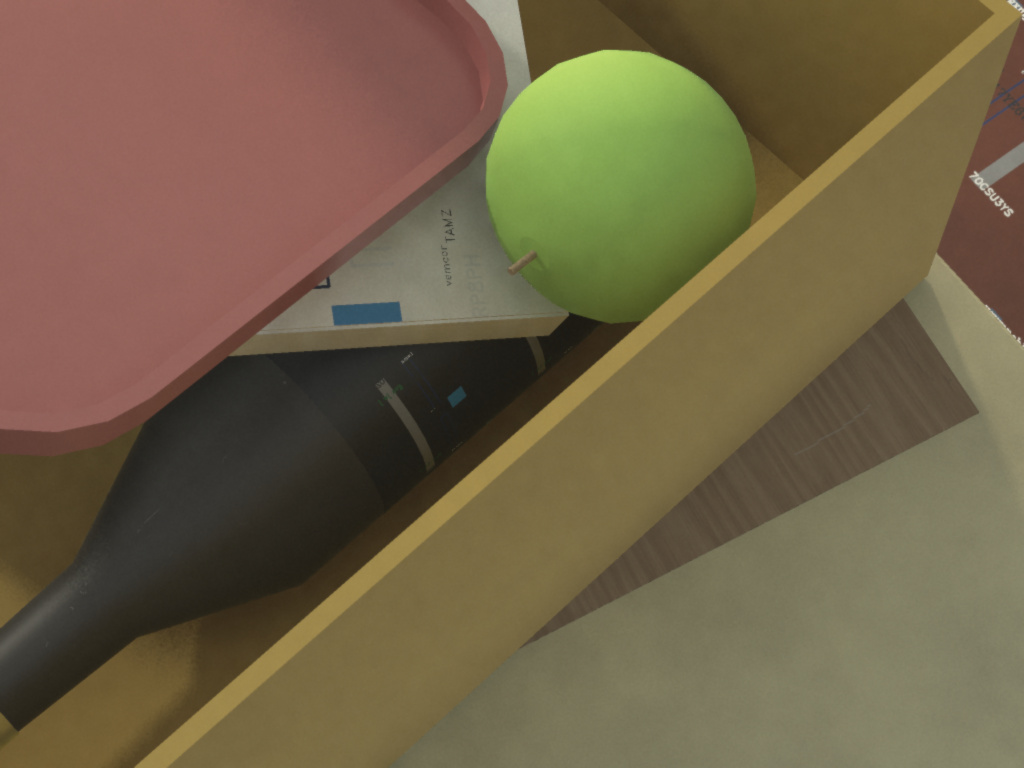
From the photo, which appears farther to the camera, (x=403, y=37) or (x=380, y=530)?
(x=380, y=530)

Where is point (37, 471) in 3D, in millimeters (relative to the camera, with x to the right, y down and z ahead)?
(-166, 31, 738)

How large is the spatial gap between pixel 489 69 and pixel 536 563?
0.508 feet

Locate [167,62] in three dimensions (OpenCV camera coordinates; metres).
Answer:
(-0.104, -0.097, 0.635)

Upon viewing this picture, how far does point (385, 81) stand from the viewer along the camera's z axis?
656mm

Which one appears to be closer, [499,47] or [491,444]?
[499,47]

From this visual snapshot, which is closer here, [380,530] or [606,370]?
[606,370]

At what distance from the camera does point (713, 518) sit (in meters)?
0.729

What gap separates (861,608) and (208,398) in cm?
23.2

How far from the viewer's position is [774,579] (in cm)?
72.1

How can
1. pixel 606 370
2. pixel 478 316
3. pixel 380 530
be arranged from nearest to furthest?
pixel 606 370 < pixel 478 316 < pixel 380 530

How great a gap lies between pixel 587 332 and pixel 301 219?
0.449ft

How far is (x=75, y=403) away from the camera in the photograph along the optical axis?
1.831 feet

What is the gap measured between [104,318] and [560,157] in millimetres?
137

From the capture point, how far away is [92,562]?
0.666 meters

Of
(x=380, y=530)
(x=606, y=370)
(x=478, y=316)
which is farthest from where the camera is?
(x=380, y=530)

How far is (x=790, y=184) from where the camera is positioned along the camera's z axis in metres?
0.777

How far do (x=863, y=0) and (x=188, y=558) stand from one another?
0.902ft

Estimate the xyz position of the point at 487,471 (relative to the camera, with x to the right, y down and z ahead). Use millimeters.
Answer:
(-6, 23, 556)

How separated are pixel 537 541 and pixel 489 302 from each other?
80mm

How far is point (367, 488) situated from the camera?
0.676 m

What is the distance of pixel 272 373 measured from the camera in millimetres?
669

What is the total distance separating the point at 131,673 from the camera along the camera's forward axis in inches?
27.88
